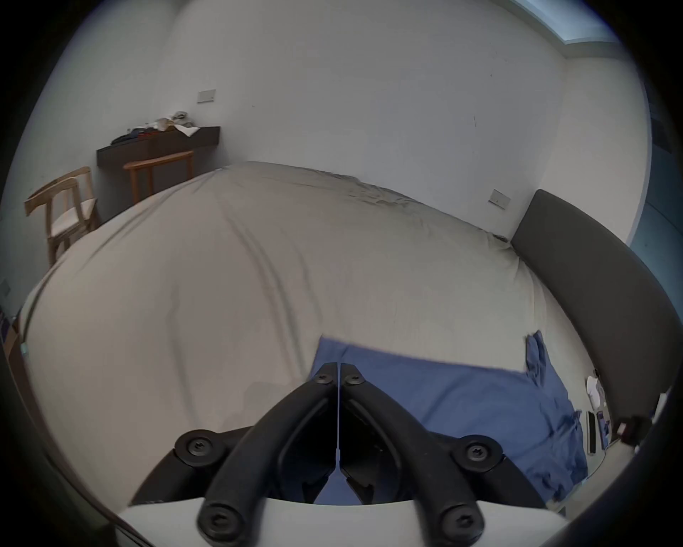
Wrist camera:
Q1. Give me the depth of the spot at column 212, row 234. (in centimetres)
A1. About 41.4 cm.

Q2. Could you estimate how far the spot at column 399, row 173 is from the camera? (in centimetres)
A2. Looks like 110.2 cm.

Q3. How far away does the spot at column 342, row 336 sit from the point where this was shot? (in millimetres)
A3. Roughly 297 mm.

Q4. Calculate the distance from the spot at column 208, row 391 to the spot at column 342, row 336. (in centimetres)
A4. My estimate is 20.2 cm.

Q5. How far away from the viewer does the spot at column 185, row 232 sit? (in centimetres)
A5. Estimated at 39.8 cm.

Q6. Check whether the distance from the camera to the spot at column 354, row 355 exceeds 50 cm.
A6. nope

